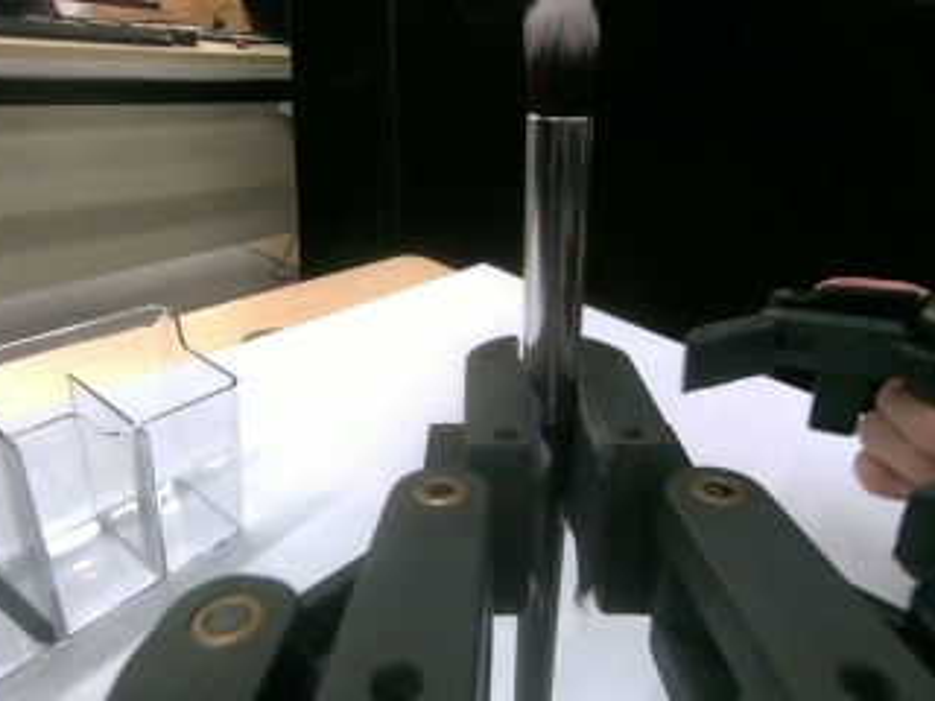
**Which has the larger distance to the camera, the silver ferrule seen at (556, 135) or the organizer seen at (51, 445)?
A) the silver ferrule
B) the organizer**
B

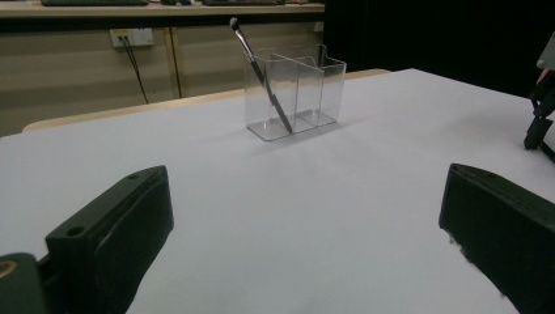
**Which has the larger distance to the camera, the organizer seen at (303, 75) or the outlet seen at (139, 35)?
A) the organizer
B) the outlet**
B

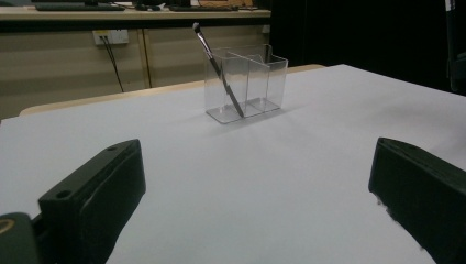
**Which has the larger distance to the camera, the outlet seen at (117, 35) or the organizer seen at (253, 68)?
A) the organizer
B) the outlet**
B

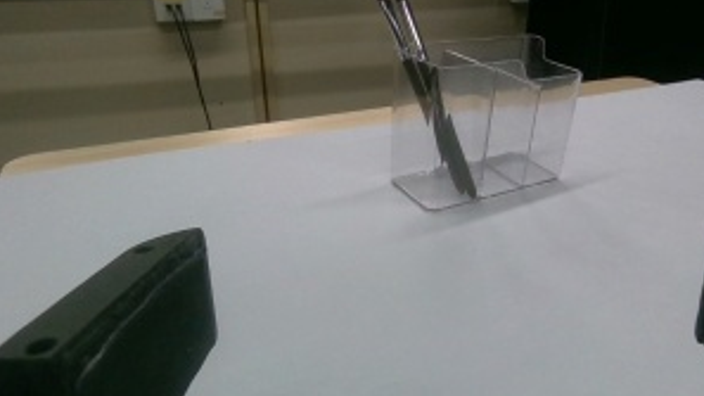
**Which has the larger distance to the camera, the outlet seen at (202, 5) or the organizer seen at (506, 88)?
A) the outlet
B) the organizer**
A

